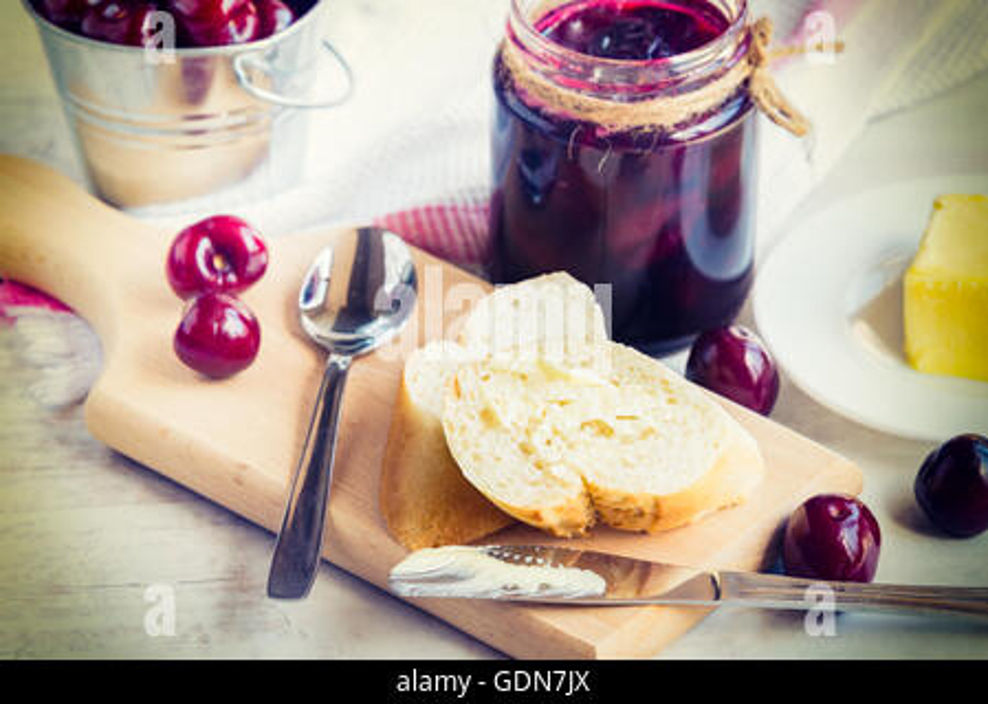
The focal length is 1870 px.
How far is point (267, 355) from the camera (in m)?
0.54
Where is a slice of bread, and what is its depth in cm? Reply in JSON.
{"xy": [595, 441], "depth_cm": 48.4}
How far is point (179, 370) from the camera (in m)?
0.54
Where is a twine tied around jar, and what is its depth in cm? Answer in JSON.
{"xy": [676, 102], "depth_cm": 50.8}
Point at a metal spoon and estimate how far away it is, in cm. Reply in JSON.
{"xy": [348, 328], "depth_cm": 54.4}
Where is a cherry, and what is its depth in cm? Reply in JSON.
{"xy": [956, 485], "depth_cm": 49.0}
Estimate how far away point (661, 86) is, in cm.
50.6
